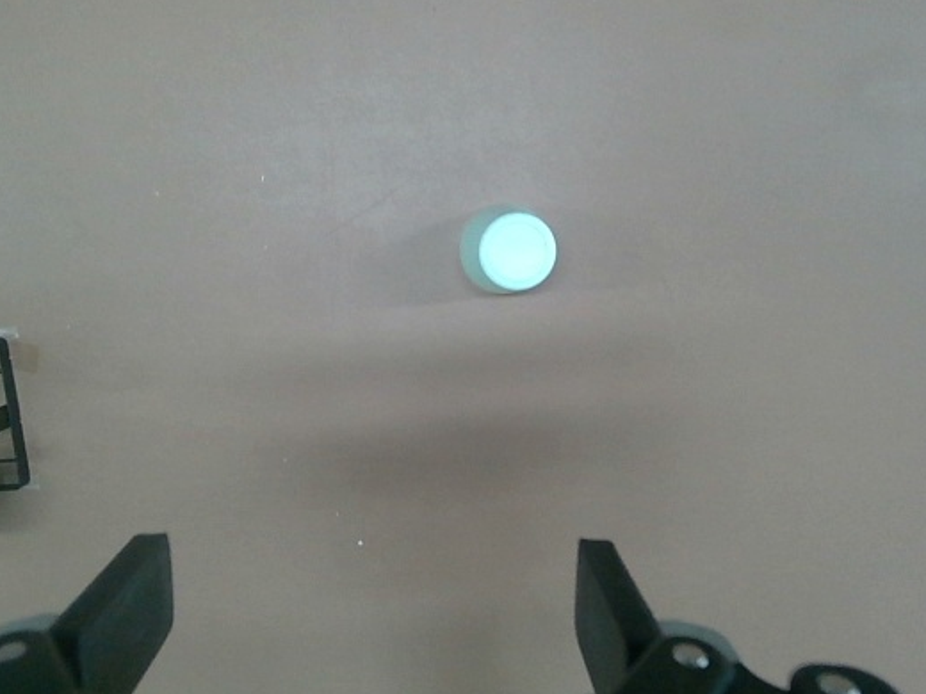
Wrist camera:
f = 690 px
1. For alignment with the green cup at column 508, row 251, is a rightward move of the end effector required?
Yes
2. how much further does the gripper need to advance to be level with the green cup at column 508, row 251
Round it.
Approximately 0.34 metres
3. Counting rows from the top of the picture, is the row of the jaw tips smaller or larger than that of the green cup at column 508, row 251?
Larger
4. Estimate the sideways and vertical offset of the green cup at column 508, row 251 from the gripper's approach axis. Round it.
Right by 0.07 metres, then up by 0.06 metres
